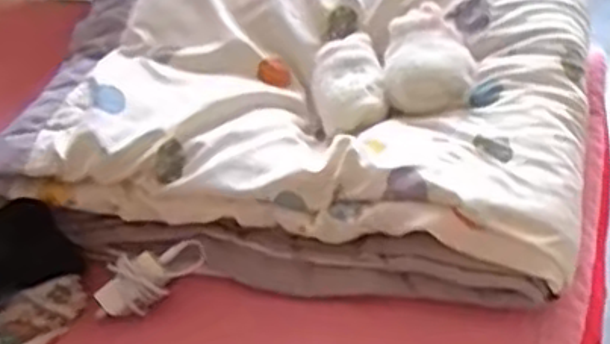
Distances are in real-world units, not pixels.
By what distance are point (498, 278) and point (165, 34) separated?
44.3 centimetres

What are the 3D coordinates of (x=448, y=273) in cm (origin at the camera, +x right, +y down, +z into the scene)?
(12.4, 8.7, 74.0)

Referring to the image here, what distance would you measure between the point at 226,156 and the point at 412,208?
0.582ft

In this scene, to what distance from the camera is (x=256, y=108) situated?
2.820 ft

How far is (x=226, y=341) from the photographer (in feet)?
2.584

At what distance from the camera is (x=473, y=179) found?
0.739 m

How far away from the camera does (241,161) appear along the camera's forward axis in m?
0.792

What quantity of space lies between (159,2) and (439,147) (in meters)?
0.353

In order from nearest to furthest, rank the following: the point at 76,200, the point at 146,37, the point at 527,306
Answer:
the point at 527,306, the point at 76,200, the point at 146,37

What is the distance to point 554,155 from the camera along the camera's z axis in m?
0.777

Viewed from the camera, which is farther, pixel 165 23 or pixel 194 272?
pixel 165 23

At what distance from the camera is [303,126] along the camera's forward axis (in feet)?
2.922

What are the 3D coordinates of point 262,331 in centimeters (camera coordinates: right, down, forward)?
(-3.7, 14.2, 78.7)

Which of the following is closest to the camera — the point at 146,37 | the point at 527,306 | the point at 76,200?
the point at 527,306

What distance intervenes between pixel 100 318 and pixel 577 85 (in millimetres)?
506

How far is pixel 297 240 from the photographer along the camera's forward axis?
793 mm

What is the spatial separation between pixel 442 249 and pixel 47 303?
35.4 cm

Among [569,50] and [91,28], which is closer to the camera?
[569,50]

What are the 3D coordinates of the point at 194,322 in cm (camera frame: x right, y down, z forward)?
(-9.8, 13.6, 80.7)

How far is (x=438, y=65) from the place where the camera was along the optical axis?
0.850m

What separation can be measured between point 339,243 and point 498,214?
0.472 feet

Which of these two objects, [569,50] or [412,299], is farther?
[569,50]

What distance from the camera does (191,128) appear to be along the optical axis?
0.810m
